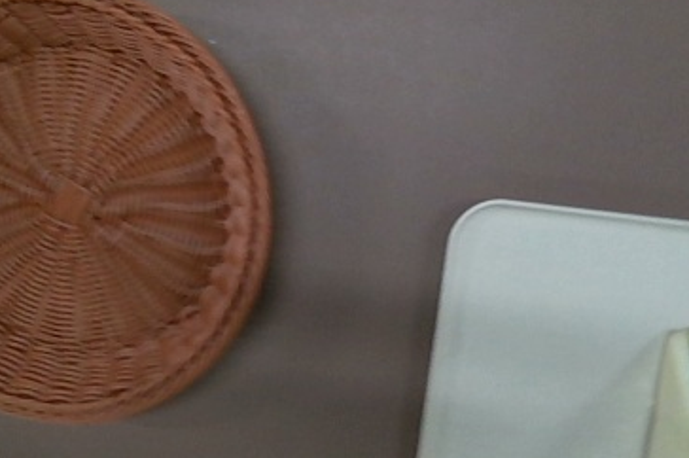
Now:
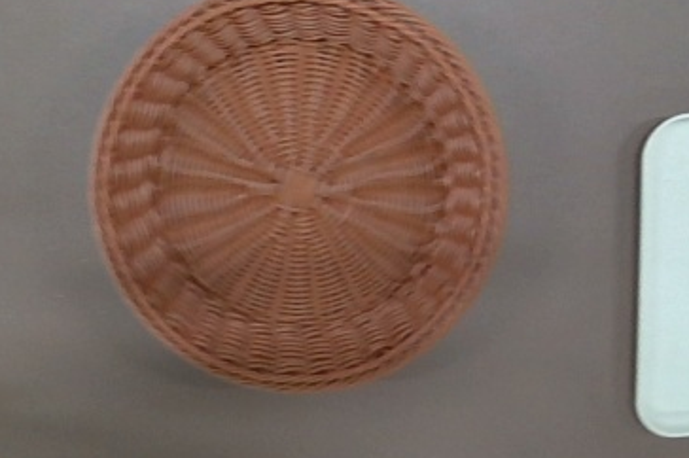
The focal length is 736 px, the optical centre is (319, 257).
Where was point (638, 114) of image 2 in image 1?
[455, 190]
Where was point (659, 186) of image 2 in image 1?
[468, 274]
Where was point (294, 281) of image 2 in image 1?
[58, 299]
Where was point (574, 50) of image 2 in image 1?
[392, 108]
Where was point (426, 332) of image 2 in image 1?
[165, 382]
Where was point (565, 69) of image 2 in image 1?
[379, 127]
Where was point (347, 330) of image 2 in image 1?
[104, 362]
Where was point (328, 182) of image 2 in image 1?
[100, 202]
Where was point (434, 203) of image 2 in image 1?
[212, 245]
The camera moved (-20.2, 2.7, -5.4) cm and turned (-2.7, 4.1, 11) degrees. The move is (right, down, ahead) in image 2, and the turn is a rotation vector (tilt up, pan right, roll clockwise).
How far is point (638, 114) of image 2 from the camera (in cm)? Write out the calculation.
In image 1: (455, 190)
Lens distortion: small
With the camera's turn undone = (455, 190) rotated by (2.7, -4.1, -11) degrees = (384, 136)
Parallax in x = 384 - 638 = -254 px
Pixels from centre = 384 - 319 = 65 px
Depth = (focal length * move right - pixels from centre * move ahead) / parallax = (736 * (-20.2) - 65 * (-5.4)) / (-254) = (-14867.2 - (-351)) / (-254) = -14516.2 / (-254) = 57.2 cm
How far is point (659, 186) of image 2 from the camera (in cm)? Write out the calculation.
In image 1: (468, 274)
Lens distortion: small
With the camera's turn undone = (468, 274) rotated by (2.7, -4.1, -11) degrees = (411, 216)
Parallax in x = 411 - 659 = -248 px
Pixels from centre = 411 - 319 = 92 px
Depth = (focal length * move right - pixels from centre * move ahead) / parallax = (736 * (-20.2) - 92 * (-5.4)) / (-248) = (-14867.2 - (-496.8)) / (-248) = -14370.4 / (-248) = 57.9 cm
